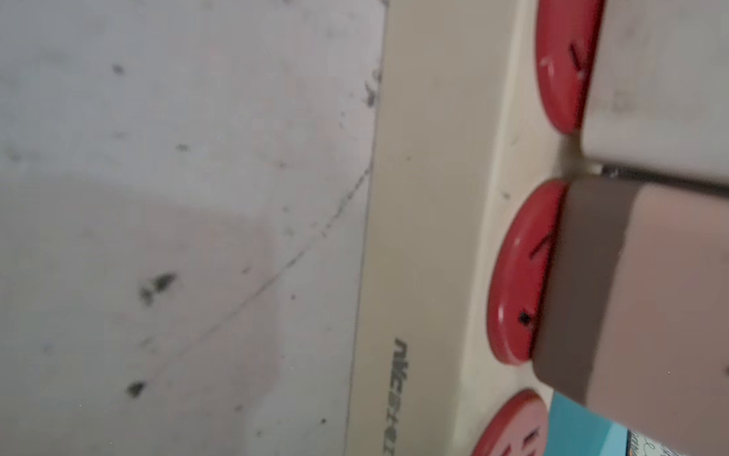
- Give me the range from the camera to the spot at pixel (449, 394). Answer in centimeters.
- Its depth is about 7.8 centimeters.
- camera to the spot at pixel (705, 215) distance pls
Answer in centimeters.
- 6.1 centimeters or so.
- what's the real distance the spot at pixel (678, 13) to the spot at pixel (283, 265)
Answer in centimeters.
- Around 7.3 centimeters, point to point.
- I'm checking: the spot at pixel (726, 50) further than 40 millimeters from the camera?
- yes
